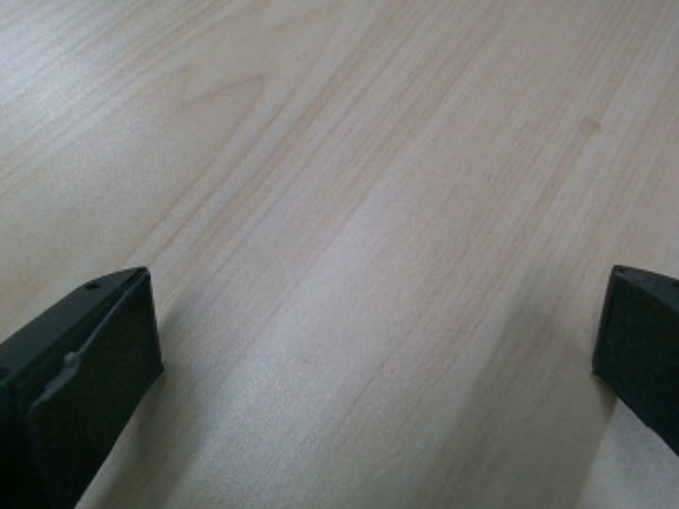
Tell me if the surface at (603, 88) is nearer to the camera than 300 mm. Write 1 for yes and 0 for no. 1
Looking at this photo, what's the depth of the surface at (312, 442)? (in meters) 0.094 m
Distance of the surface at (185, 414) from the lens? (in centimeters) 9.6 cm
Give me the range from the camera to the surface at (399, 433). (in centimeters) 9.5 cm
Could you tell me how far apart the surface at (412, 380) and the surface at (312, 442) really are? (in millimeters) 25 mm
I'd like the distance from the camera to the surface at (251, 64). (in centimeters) 14.1 cm
